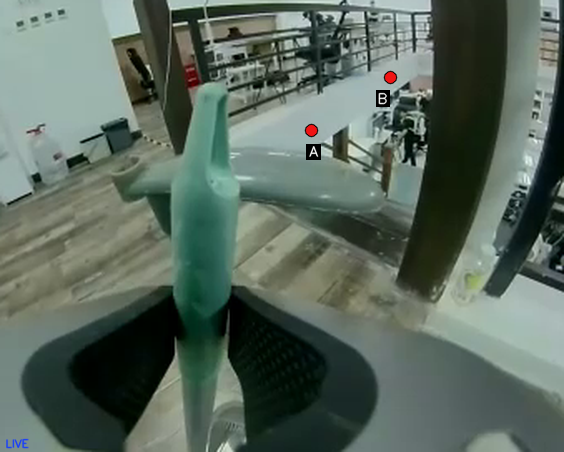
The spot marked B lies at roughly 3.4 metres from the camera.
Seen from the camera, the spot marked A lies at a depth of 2.3 metres.
